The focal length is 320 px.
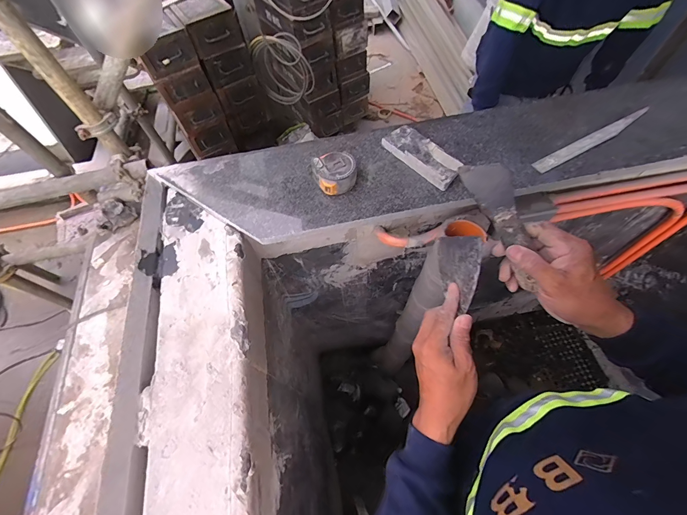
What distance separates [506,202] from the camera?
35.3cm

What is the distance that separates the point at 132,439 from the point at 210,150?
5.239ft

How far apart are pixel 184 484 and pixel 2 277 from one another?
139.8 centimetres

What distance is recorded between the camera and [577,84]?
4.022 ft

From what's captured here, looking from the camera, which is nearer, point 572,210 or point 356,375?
point 572,210

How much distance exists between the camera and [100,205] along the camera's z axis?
1016 mm

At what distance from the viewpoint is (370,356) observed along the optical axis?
136.1 centimetres

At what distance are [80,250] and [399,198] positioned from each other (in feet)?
4.376

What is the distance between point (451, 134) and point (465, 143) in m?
0.034

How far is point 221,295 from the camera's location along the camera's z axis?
1.629ft

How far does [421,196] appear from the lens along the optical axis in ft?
1.762

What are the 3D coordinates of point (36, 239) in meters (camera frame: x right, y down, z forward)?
(-2.057, -0.121, 2.112)

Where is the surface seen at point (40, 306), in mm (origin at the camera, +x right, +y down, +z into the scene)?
(-1813, 294, 1884)

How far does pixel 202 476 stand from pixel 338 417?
3.077ft

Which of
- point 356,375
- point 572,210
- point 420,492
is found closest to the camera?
point 420,492

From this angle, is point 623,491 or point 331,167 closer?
point 623,491

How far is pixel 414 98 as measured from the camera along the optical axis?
2.606 metres

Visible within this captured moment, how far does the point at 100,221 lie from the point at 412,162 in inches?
41.47

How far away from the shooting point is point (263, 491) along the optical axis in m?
0.421

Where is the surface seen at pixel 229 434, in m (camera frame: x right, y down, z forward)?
(-0.146, 0.226, 0.402)

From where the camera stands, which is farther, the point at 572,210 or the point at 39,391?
the point at 39,391

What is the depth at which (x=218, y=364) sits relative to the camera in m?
0.446

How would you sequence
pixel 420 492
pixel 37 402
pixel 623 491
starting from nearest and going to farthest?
1. pixel 623 491
2. pixel 420 492
3. pixel 37 402
